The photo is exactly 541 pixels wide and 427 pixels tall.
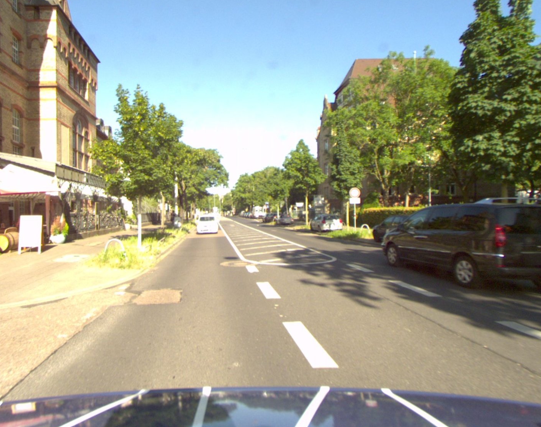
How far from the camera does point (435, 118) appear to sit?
35.7m

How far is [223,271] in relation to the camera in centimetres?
974

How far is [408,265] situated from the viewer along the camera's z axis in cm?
983

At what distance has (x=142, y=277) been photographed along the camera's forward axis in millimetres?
9049

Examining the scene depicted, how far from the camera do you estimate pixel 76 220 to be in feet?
54.2

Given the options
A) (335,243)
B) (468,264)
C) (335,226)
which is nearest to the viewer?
(468,264)

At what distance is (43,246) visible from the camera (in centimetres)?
1177

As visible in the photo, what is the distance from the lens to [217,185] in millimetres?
62833

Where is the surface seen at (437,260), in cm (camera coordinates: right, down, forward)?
(357, 106, 865)

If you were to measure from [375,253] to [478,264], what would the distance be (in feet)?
25.1

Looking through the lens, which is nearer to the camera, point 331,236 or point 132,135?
point 132,135

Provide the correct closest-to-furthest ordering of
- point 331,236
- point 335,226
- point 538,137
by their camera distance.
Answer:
point 538,137 < point 331,236 < point 335,226

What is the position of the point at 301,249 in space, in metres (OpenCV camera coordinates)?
(1.14, 1.53, 15.44)

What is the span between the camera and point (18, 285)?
7.33 m

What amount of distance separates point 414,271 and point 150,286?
6620 mm

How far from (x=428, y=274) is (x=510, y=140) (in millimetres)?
4723

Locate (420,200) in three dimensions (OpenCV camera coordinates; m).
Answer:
(17.01, -1.55, 45.52)

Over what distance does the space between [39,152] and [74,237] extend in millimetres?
10357

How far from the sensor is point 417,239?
30.8 ft

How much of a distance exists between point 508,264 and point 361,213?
26.2 meters

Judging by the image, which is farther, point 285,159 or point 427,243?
point 285,159

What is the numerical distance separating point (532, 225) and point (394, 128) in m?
30.2

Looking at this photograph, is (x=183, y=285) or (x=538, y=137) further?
(x=538, y=137)
